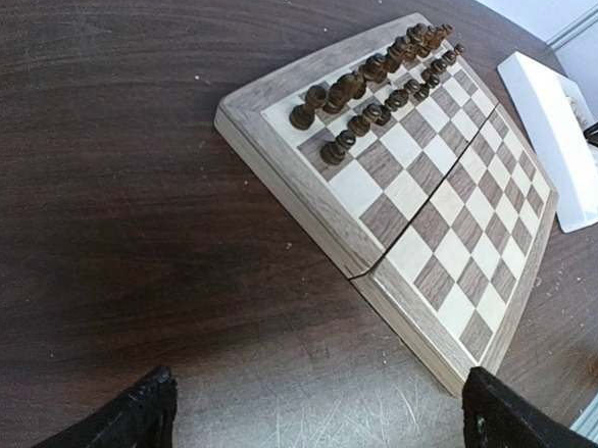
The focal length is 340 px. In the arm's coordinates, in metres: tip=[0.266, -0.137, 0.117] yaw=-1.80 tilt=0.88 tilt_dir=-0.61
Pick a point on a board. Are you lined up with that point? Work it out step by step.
Board: at (434, 212)
Where the gripper would land if it went straight down: (245, 365)
Offset right in the picture: about 0.129 m
Offset up in the picture: about 0.107 m
Picture right, in the arm's axes = (cos(yaw), sin(yaw)) = (cos(-1.80), sin(-1.80)) = (-0.227, -0.974)
Picture up, in the arm's axes = (-sin(yaw), cos(yaw)) = (0.974, -0.227)
Move = offset right * picture right + offset up * picture up = 0.129 * (-0.227, -0.974) + 0.107 * (0.974, -0.227) = (0.075, -0.150) m
Goal = tip + move = (0.266, -0.137) + (0.075, -0.150) = (0.341, -0.287) m
Length of the move = sqrt(0.075^2 + (-0.150)^2) = 0.168 m
Lined up (within 0.02 m)? 0.168 >= 0.02, so no
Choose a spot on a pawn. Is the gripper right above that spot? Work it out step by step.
Pawn: at (334, 151)
Where the gripper would land if it went straight down: (245, 365)
Offset right in the picture: about 0.040 m
Offset up in the picture: about 0.129 m
Picture right, in the arm's axes = (cos(yaw), sin(yaw)) = (cos(-1.80), sin(-1.80)) = (-0.227, -0.974)
Picture up, in the arm's axes = (-sin(yaw), cos(yaw)) = (0.974, -0.227)
Move = offset right * picture right + offset up * picture up = 0.040 * (-0.227, -0.974) + 0.129 * (0.974, -0.227) = (0.117, -0.068) m
Goal = tip + move = (0.266, -0.137) + (0.117, -0.068) = (0.383, -0.205) m
Length of the move = sqrt(0.117^2 + (-0.068)^2) = 0.135 m
Lined up (within 0.02 m)? 0.135 >= 0.02, so no
